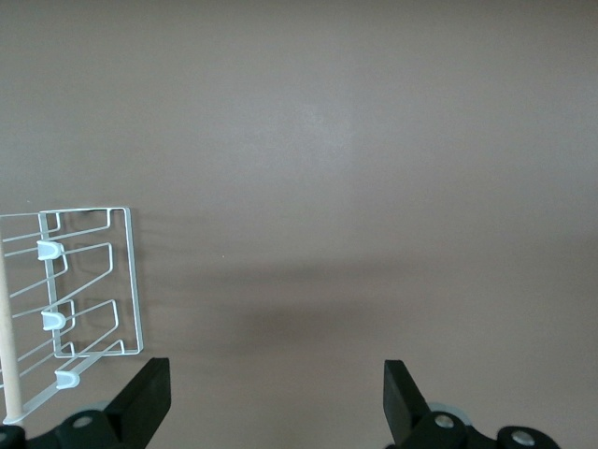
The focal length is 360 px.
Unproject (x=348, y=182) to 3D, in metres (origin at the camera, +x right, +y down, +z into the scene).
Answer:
(0.068, -0.067, 0.532)

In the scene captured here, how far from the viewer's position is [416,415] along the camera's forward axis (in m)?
0.113

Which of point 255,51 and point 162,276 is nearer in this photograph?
point 255,51

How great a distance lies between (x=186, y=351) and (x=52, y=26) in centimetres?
51.1

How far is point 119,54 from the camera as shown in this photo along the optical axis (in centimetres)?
51.4

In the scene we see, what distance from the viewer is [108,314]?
0.555m

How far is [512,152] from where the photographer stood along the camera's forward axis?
525 millimetres

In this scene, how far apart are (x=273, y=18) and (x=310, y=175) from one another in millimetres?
226

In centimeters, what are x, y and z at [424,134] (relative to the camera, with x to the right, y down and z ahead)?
(17.8, -13.7, 52.3)

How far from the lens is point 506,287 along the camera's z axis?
54.8 centimetres

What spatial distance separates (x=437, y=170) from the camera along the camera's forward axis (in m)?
0.529

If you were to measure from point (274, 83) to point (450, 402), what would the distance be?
55.8 centimetres

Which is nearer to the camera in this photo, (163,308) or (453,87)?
(453,87)

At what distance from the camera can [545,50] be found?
20.05 inches

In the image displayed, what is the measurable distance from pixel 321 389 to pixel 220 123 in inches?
17.10

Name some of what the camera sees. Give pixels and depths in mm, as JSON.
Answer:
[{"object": "rack", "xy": [94, 285], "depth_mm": 550}]

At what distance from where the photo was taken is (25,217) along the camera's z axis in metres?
0.541
